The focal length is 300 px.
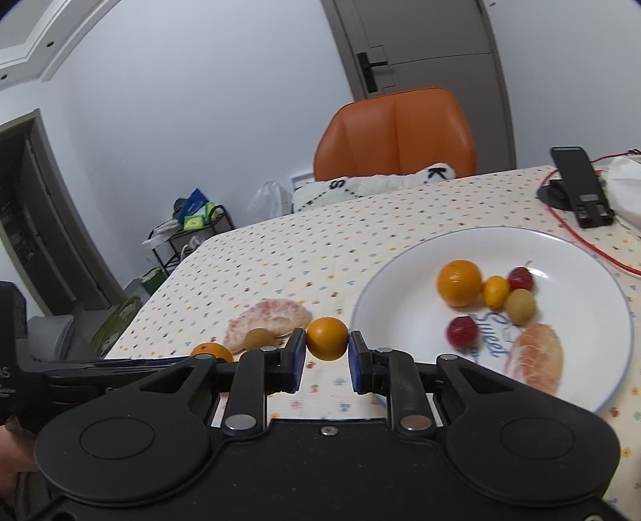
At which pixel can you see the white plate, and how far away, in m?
[400,280], 0.247 m

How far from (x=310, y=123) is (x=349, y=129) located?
0.880 metres

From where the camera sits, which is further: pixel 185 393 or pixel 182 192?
pixel 182 192

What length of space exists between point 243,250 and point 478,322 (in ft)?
1.244

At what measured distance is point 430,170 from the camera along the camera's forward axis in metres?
0.650

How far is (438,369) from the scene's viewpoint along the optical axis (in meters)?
0.086

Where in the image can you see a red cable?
(593, 249)

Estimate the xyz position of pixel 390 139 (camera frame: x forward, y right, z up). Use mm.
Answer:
(772, 171, 351)

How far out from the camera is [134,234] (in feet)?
7.038

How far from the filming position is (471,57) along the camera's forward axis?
1.197 m

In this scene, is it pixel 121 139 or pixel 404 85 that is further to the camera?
pixel 121 139

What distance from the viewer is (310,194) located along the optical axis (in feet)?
2.708

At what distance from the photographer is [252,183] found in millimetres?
1804

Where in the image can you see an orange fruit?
[460,281]

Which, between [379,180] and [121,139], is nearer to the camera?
[379,180]

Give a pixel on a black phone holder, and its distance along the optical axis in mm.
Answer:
(580, 183), 263 mm

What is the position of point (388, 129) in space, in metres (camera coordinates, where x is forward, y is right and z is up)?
(0.763, 0.164, 0.377)

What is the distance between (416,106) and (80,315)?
3609 millimetres

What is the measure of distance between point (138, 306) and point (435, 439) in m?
2.624

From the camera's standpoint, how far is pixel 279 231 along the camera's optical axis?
50.0cm

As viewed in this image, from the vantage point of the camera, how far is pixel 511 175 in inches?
16.52

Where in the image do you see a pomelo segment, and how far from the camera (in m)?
(534, 356), 0.144 m
